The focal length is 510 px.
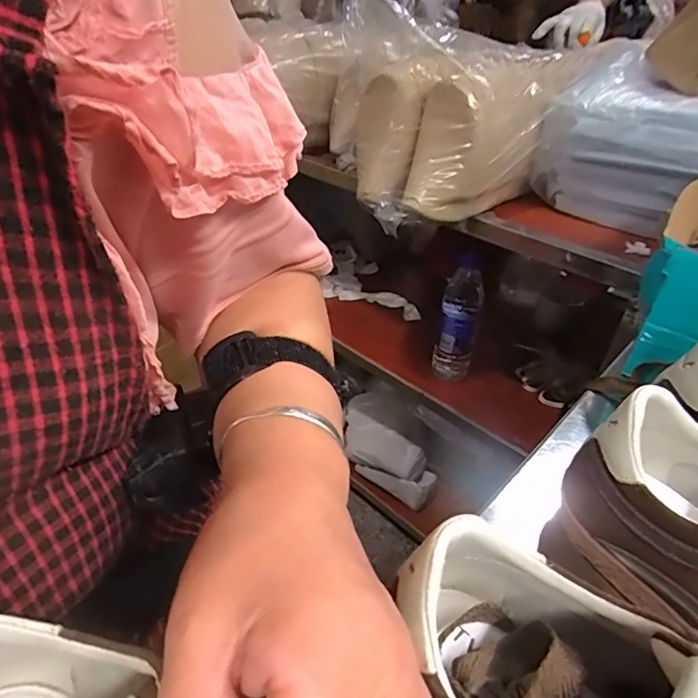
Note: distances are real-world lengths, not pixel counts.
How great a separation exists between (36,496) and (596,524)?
0.826 ft

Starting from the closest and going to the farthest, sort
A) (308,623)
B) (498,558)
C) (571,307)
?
1. (308,623)
2. (498,558)
3. (571,307)

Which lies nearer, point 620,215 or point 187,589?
point 187,589

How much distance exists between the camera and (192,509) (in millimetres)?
329

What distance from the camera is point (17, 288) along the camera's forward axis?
0.501 feet

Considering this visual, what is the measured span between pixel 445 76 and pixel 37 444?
22.04 inches

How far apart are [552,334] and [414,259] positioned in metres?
0.428

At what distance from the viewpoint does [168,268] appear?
232mm

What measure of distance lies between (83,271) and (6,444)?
0.196 ft

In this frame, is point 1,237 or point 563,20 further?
point 563,20

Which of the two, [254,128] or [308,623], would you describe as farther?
[254,128]

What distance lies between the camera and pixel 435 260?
1224mm

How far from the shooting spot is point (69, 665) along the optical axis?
0.642 ft

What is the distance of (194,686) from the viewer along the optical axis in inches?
5.04

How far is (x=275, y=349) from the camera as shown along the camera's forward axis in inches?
9.67

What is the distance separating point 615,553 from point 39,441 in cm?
25.1

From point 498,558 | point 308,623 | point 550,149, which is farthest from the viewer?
point 550,149

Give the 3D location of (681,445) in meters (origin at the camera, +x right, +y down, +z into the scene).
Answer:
(0.172, 0.050, 0.264)

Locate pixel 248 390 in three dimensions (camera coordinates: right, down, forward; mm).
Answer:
(-45, 19, 229)

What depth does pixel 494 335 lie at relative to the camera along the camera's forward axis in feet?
3.345

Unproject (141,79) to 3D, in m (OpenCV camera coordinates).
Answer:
(-0.063, -0.082, 0.155)

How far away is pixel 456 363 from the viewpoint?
878 mm

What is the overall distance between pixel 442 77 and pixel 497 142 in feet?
0.336
